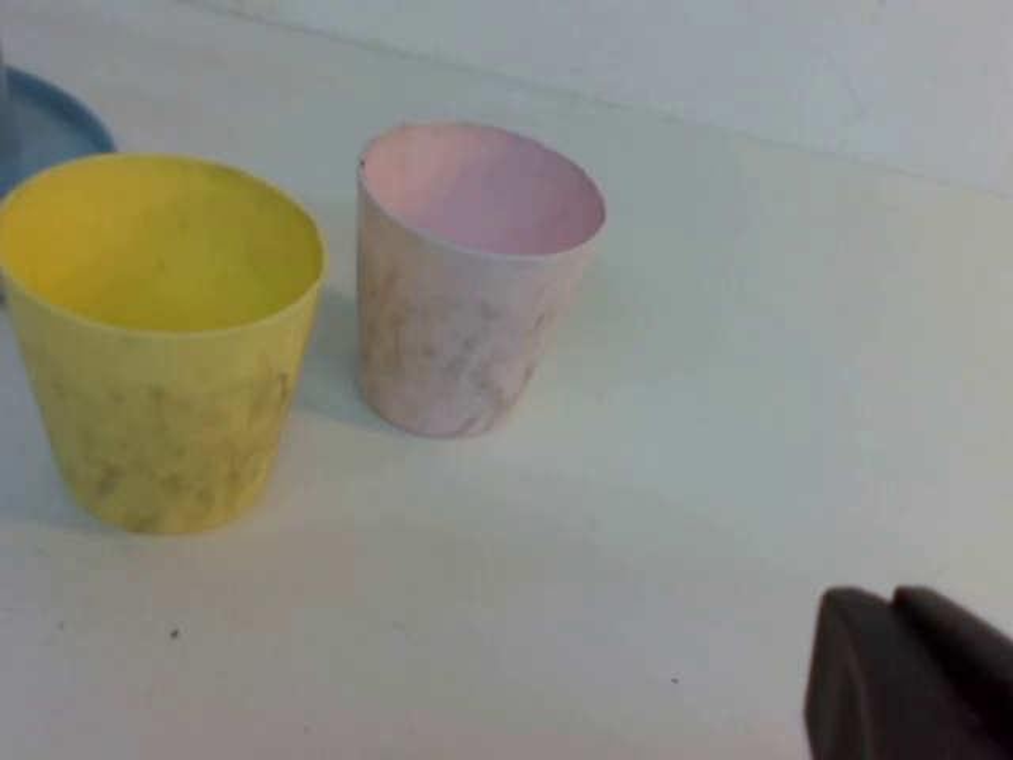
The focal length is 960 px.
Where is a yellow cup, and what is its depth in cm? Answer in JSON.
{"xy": [160, 339], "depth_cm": 24.4}
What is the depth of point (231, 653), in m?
0.299
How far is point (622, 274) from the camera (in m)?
0.512
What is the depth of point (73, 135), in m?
0.479
